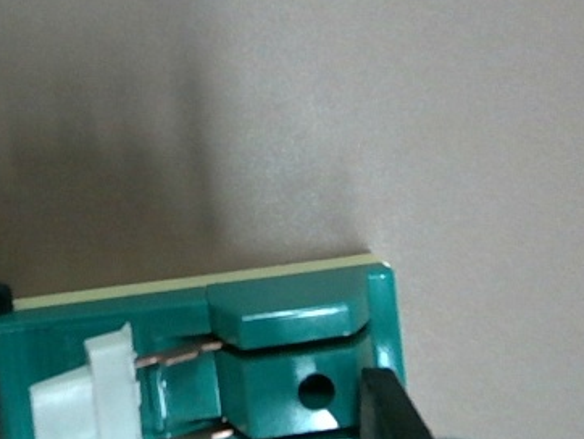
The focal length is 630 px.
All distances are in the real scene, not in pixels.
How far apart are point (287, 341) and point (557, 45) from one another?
132 mm

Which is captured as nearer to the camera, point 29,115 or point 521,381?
point 29,115

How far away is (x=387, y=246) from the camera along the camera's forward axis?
0.202 m

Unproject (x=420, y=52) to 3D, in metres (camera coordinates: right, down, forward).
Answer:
(0.040, -0.053, 0.198)

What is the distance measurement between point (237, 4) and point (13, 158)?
0.083 metres

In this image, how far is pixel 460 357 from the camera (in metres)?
0.210

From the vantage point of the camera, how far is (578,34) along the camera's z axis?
206mm

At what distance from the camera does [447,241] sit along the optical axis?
0.206 m

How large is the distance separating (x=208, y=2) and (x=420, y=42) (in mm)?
67

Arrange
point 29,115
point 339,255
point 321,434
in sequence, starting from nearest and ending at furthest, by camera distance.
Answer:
point 321,434, point 29,115, point 339,255

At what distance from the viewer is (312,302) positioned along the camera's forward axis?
0.510 feet

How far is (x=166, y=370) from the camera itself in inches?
6.33

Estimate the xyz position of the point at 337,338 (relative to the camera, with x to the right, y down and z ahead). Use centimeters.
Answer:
(1.1, 2.9, 15.9)

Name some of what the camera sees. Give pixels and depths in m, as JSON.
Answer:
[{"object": "white lever", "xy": [94, 423], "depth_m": 0.147}, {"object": "switch", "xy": [304, 381], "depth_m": 0.157}]

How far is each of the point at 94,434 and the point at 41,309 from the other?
41 mm

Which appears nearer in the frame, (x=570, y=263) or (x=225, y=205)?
(x=225, y=205)

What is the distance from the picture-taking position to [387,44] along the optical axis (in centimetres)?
19.6

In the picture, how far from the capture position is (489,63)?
0.202 m
